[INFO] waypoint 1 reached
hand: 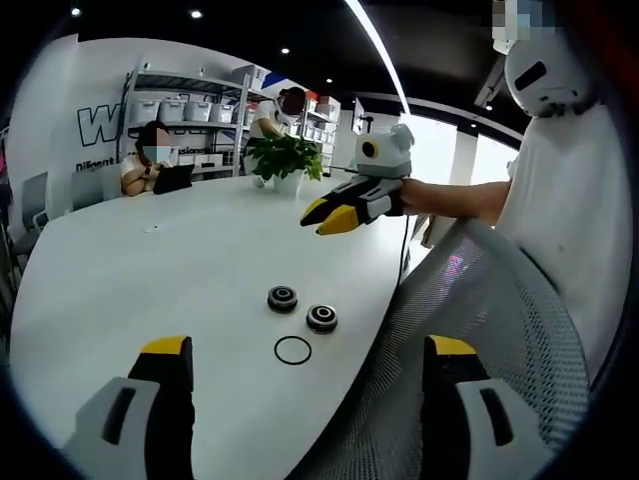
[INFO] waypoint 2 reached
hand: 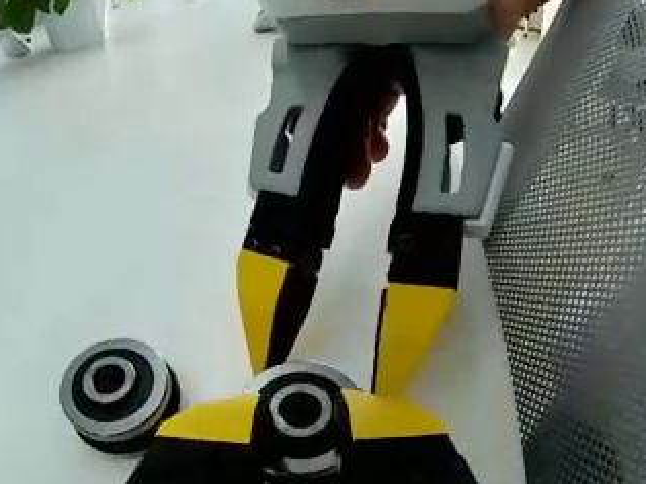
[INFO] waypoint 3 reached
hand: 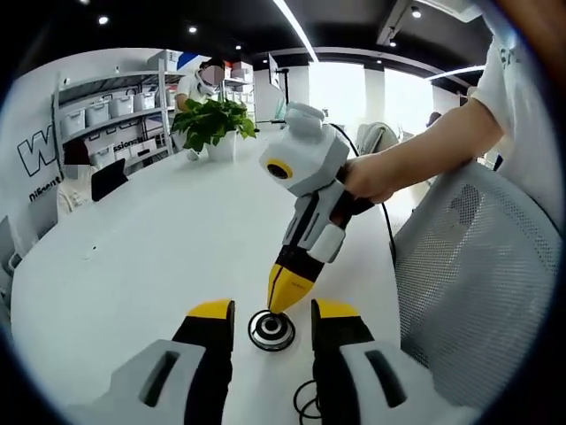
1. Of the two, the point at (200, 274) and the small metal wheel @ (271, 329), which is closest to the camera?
the small metal wheel @ (271, 329)
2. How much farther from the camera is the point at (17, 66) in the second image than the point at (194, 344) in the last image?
56.3 cm
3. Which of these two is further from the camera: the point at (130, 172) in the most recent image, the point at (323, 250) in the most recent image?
the point at (130, 172) in the most recent image
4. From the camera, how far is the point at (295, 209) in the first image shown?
76.9 cm
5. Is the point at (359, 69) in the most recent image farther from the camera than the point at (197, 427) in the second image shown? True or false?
true
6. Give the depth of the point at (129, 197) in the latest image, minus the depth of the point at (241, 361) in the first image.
31.9 cm
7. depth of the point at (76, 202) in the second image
25.6 cm
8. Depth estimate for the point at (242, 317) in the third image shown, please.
18.8 cm
